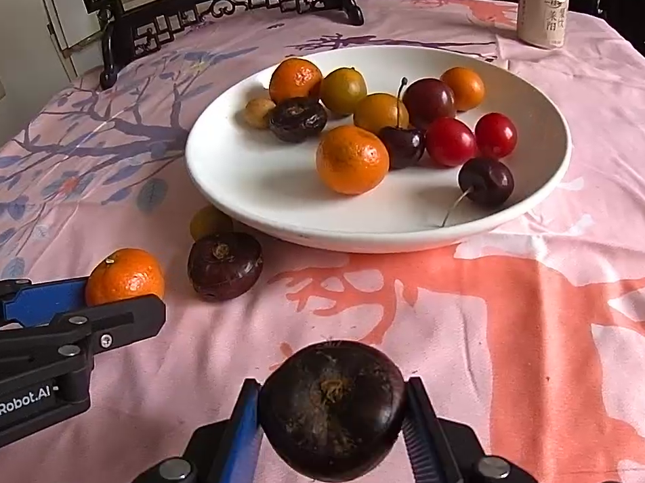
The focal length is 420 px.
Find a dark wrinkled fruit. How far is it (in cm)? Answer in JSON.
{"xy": [332, 403], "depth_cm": 10.6}
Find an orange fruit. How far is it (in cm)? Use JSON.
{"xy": [350, 155], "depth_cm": 21.4}
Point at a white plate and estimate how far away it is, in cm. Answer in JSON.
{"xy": [264, 180], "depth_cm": 26.0}
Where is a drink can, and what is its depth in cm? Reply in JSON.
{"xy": [543, 0], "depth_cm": 36.4}
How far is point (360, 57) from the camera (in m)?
0.335
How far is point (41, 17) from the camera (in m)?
0.960
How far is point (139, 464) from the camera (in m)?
0.155
